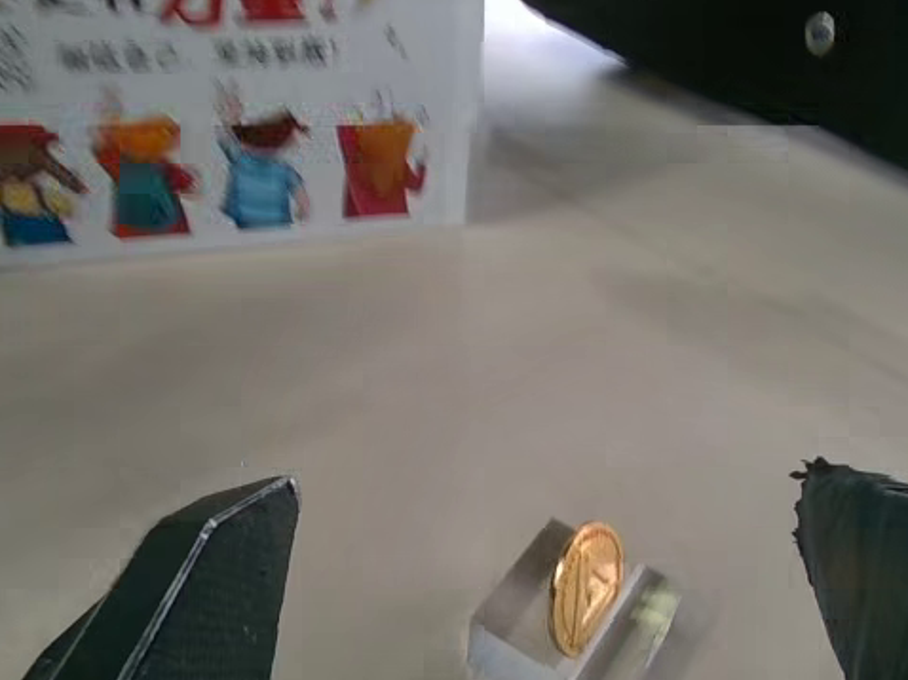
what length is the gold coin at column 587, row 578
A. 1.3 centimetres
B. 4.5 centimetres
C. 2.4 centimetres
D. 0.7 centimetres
C.
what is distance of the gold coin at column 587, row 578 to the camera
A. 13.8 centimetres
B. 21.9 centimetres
A.
